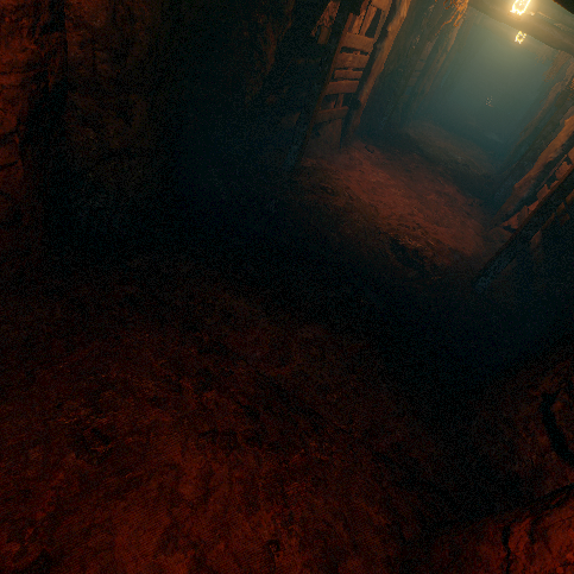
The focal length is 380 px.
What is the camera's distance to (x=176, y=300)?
13.4 feet

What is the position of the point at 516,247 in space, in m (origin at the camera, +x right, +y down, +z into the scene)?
(3.78, -0.63, 6.18)

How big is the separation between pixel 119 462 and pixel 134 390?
616 mm

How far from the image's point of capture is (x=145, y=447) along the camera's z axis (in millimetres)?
2848

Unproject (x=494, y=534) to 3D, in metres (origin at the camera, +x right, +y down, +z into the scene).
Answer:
(1.41, 1.68, 2.40)

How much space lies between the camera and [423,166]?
35.9 feet

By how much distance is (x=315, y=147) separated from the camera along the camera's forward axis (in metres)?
9.04

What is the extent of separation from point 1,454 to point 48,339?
3.26ft

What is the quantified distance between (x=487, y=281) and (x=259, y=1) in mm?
5428

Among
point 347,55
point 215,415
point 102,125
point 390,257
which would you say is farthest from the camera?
point 347,55

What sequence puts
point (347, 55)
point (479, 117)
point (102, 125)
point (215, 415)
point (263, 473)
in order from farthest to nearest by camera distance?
point (479, 117) > point (347, 55) > point (102, 125) > point (215, 415) > point (263, 473)

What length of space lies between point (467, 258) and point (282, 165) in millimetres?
4137

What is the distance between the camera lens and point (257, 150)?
8087mm

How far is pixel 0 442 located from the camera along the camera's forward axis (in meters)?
2.57

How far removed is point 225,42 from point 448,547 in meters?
5.99

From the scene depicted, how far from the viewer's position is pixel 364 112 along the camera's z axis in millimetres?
11534

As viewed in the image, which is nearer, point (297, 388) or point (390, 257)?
point (297, 388)

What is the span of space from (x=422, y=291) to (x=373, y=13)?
590cm

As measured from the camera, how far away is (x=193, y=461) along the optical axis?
2.83 meters

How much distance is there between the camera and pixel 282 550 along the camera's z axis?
8.45 ft

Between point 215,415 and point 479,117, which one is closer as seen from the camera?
point 215,415

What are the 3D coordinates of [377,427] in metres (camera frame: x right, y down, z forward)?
(0.90, 1.40, 3.64)

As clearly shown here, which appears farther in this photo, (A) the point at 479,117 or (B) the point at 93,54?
(A) the point at 479,117
